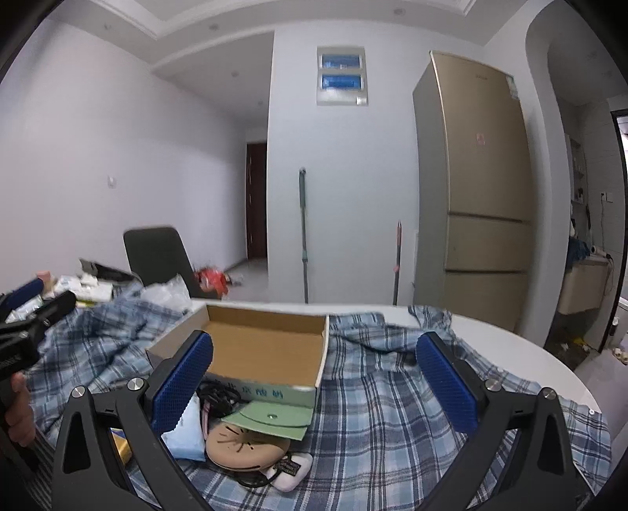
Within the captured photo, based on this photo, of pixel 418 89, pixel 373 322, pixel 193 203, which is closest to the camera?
pixel 373 322

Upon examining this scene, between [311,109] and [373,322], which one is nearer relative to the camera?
[373,322]

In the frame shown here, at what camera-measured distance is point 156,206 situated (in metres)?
1.97

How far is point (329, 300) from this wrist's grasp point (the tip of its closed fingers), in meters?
1.44

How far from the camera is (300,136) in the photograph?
53.92 inches

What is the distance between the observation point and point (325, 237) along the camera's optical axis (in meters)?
1.48

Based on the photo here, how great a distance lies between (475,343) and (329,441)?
1.087 feet

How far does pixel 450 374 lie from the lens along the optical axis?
7.2cm

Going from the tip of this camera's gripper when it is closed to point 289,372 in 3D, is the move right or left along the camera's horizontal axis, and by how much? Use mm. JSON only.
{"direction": "left", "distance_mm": 34}

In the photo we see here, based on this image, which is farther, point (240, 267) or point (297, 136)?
point (240, 267)

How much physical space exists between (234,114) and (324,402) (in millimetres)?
4005

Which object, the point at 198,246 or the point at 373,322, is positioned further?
the point at 198,246

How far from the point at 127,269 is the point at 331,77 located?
217.3 cm

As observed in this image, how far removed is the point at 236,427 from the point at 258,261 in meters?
4.16

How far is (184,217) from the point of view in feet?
8.10

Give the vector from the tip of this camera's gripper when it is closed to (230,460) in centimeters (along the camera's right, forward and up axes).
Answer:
(-6.9, 1.2, -12.7)

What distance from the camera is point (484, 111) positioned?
0.74 meters

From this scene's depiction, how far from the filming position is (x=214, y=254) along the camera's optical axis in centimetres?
322.2

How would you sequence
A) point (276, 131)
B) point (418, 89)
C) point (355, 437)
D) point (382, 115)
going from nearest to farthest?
point (355, 437) < point (418, 89) < point (382, 115) < point (276, 131)

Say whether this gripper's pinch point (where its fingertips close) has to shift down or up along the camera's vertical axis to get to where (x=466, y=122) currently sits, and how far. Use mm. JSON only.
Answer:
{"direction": "up", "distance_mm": 662}

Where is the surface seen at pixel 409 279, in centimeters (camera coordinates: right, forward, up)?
(61.9, 145.9, -10.7)

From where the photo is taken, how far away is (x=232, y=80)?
6.663 feet

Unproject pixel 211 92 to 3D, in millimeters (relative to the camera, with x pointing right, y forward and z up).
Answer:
(-1249, 2245, 2099)

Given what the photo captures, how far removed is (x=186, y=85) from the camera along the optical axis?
189.8 centimetres

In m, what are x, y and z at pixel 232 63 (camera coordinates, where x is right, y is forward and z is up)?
(-0.783, 1.652, 1.927)

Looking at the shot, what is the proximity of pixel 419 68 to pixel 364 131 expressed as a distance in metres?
0.70

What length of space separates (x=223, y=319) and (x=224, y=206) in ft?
11.05
